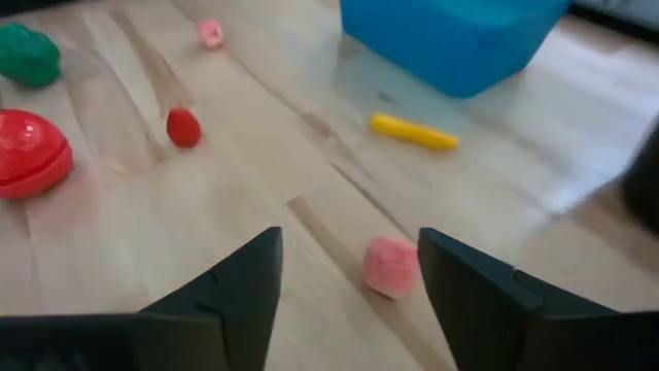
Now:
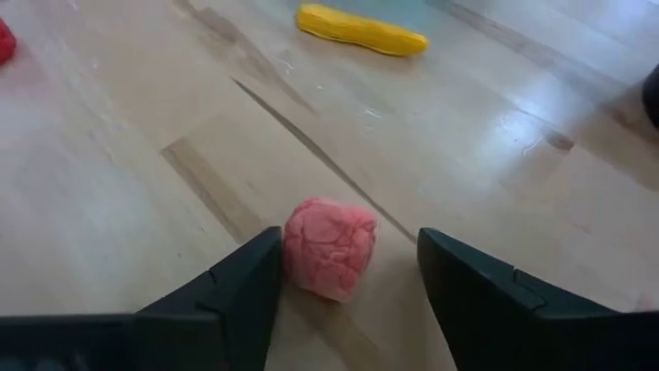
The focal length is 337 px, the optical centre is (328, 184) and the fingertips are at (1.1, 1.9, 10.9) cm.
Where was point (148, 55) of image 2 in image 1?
[274, 142]
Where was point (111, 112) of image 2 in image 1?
[254, 177]
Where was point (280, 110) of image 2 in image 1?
[358, 183]
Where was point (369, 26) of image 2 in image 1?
[418, 130]
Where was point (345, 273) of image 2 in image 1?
[400, 280]
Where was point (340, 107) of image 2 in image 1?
[398, 183]
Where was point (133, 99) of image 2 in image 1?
[267, 169]
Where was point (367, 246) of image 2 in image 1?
[413, 265]
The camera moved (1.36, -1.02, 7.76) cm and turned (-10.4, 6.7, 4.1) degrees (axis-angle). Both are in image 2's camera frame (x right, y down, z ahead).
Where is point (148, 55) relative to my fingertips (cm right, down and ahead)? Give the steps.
In image 1: (274, 142)
Lens distortion: small
Without the rotation = (274, 142) rotated by (10.4, -6.7, -4.1) degrees = (224, 81)
Disparity in x = 224 − 148 = 76 px
Pixels from centre = 224 − 328 = -104 px
Depth = (focal length × move right − pixels from centre × move ahead) ÷ disparity = (337 × 1.36 − (-104) × 7.76) ÷ 76 = (458.32 − (-807.04)) ÷ 76 = 1265.36 ÷ 76 = 16.6 cm
Right of the camera = (x − centre x) × depth ÷ focal length = (148 − 328) × 16.6 ÷ 337 = -8.9 cm
Down from the camera = (y − centre y) × depth ÷ focal length = (55 − 184) × 16.6 ÷ 337 = -6.4 cm
Offset = (right, down, depth) − fingertips = (-8.9, -6.4, 16.6) − (1.1, 1.9, 10.9) = (-10.0, -8.3, 5.7) cm
Between the fingers? no
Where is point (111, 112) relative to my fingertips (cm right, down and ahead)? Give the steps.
In image 1: (254, 177)
Lens distortion: small
Without the rotation = (254, 177) rotated by (10.4, -6.7, -4.1) degrees = (207, 121)
Disparity in x = 207 − 111 = 96 px
Pixels from centre = 207 − 328 = -121 px
Depth = (focal length × move right − pixels from centre × move ahead) ÷ disparity = (337 × 1.36 − (-121) × 7.76) ÷ 96 = (458.32 − (-938.96)) ÷ 96 = 1397.28 ÷ 96 = 14.6 cm
Right of the camera = (x − centre x) × depth ÷ focal length = (111 − 328) × 14.6 ÷ 337 = -9.4 cm
Down from the camera = (y − centre y) × depth ÷ focal length = (112 − 184) × 14.6 ÷ 337 = -3.1 cm
Offset = (right, down, depth) − fingertips = (-9.4, -3.1, 14.6) − (1.1, 1.9, 10.9) = (-10.5, -5.0, 3.7) cm
Between the fingers? no
